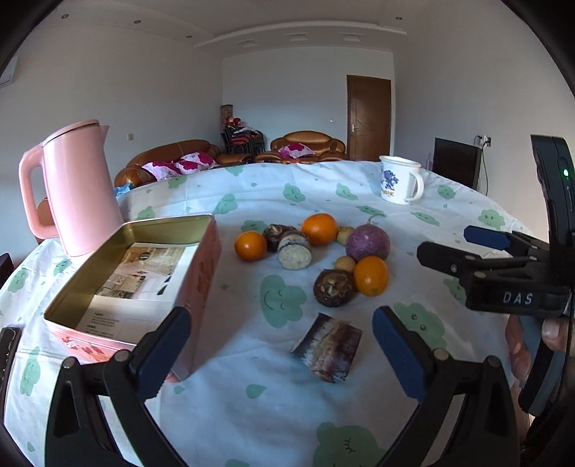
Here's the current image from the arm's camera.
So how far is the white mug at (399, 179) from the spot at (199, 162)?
That's roughly 285 cm.
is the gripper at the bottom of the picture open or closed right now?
it's open, with its two black fingers spread apart.
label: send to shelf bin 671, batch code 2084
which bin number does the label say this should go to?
it should go to bin 671.
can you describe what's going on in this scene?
a table with a pale, leaf-patterned cloth holds an open box with printed paper inside, a pink jug, a mug and a bunch of round items that look like fruit and veg. black gripper fingers reach in from the bottom, and a hand is next to another black device on the right. behind the table there are brown sofas with pink cushions and a wooden door.
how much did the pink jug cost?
i can't tell its price from a photo.
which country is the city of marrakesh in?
marrakesh is in morocco.
